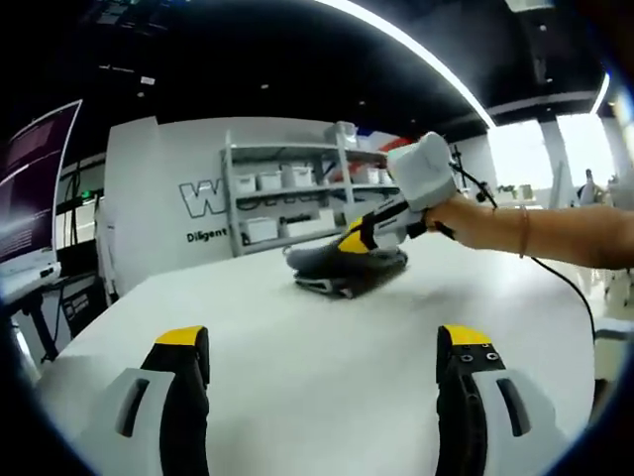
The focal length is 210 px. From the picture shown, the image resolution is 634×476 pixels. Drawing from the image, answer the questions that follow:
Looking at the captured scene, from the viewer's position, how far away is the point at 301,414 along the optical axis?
0.105 metres

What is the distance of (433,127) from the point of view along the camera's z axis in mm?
4534

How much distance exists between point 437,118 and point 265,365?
556.4 cm

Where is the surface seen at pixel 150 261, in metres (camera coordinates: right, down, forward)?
(-2.043, 0.288, 1.882)

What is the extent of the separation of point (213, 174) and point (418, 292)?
2.803 metres

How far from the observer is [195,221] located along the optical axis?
2.290 m

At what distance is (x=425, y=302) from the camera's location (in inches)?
9.34

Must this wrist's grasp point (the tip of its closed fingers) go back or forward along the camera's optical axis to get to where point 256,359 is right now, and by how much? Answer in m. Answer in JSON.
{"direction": "forward", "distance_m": 0.053}

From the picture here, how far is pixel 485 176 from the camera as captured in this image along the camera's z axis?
4247 mm

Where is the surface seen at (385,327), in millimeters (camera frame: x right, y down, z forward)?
(69, 98, 206)

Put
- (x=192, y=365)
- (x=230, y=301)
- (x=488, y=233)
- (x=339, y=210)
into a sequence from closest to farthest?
(x=192, y=365) → (x=488, y=233) → (x=230, y=301) → (x=339, y=210)

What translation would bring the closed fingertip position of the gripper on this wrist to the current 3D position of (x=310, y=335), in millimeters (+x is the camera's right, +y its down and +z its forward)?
(-10, 60, 93)

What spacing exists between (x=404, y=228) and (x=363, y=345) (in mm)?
138

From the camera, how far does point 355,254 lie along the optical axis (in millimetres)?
323

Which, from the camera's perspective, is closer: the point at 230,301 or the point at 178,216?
the point at 230,301

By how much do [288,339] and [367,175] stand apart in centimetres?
317.2

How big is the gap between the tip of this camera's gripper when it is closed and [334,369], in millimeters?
69

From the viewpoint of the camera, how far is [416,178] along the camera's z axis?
204mm

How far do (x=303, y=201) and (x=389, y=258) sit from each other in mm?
2832

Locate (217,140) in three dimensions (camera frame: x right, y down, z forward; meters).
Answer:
(-1.439, -1.337, 2.438)

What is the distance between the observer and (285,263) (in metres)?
0.678

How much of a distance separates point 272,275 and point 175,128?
2.864m

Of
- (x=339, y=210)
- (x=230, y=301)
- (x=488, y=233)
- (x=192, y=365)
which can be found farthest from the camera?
(x=339, y=210)

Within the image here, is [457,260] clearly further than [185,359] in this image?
Yes

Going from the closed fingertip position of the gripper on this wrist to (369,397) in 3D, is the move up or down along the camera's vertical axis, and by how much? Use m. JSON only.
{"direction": "down", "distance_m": 0.062}

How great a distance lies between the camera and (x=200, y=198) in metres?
2.330

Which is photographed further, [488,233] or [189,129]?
[189,129]
